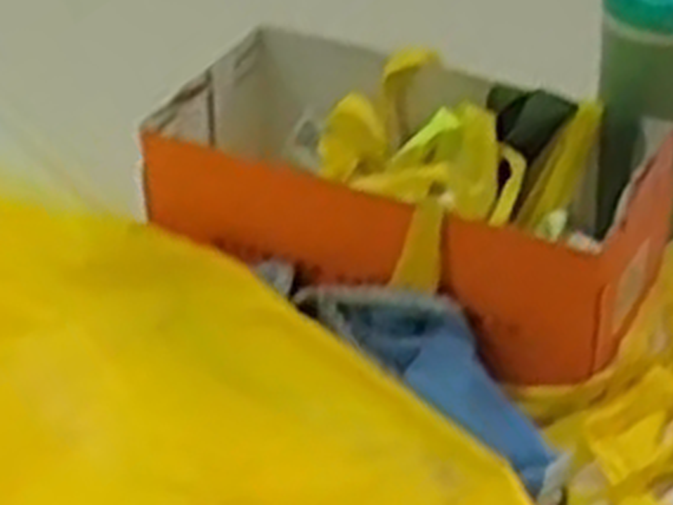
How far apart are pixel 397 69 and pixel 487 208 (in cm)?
11.4

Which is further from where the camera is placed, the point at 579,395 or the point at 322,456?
the point at 579,395

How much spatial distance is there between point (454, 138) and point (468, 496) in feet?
0.85

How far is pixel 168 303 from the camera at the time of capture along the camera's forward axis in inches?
32.69

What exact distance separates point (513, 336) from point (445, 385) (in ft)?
0.20

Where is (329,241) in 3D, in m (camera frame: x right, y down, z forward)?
(-0.004, -0.006, 0.844)

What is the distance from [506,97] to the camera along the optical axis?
0.89 meters

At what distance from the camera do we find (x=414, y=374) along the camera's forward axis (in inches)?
31.71

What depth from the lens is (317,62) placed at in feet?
3.11

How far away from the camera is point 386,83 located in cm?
92.6

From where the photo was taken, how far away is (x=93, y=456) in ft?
2.04

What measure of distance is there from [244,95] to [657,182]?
0.32 metres

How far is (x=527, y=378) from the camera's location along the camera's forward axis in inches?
32.63

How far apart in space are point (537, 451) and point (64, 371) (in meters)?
0.27

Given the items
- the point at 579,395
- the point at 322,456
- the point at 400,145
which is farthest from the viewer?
the point at 400,145

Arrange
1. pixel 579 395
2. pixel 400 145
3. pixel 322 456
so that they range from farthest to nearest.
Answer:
pixel 400 145 > pixel 579 395 > pixel 322 456

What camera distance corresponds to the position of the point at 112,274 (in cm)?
85.5

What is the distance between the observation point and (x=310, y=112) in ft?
3.20

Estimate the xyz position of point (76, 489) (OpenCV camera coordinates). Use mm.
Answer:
(-109, 100, 604)

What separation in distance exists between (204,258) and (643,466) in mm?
289

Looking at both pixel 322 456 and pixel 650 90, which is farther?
pixel 650 90

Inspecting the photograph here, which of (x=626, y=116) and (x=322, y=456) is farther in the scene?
(x=626, y=116)

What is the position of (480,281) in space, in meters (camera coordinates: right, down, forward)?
(0.084, 0.017, 0.814)
